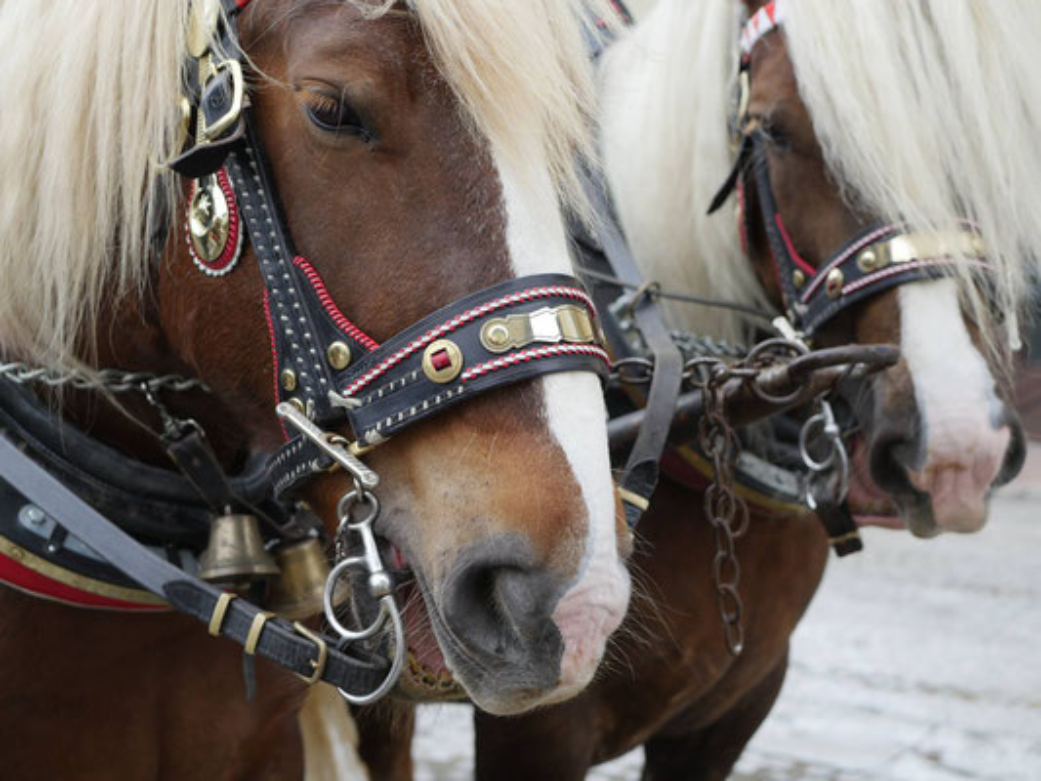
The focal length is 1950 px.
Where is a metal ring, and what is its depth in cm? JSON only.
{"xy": [333, 612], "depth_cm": 136.3}
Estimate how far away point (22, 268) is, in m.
1.44
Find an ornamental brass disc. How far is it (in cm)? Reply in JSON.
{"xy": [209, 219], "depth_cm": 136.9}
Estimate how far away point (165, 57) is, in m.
1.38
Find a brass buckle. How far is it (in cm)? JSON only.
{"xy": [235, 100], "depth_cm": 132.3}
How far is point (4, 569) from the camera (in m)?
1.47
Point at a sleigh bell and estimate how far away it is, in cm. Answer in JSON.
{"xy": [299, 580], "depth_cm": 160.8}
